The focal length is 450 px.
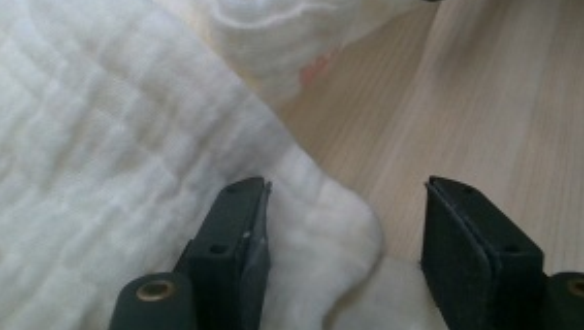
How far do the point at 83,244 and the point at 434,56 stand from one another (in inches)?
4.97

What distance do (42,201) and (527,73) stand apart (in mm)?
152

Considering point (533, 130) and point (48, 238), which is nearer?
point (48, 238)

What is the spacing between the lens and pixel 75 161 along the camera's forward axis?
0.276 ft

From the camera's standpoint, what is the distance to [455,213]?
0.081m

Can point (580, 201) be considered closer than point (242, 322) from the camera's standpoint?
No

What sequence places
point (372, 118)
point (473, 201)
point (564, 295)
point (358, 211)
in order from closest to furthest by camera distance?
1. point (564, 295)
2. point (473, 201)
3. point (358, 211)
4. point (372, 118)

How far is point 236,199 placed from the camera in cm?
8.4

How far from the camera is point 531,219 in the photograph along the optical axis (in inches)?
4.90

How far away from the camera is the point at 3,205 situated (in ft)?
0.268

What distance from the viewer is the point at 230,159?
0.299 ft

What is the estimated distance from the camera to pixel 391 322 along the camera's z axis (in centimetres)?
10.7

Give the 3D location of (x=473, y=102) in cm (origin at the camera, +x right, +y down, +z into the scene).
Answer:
(6.0, -2.1, 14.6)

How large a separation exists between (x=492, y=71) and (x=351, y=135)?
0.195 feet

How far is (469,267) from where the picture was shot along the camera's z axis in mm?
74

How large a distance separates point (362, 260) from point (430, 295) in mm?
21

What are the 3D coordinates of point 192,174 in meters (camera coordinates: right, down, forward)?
(-0.019, 0.002, 0.087)
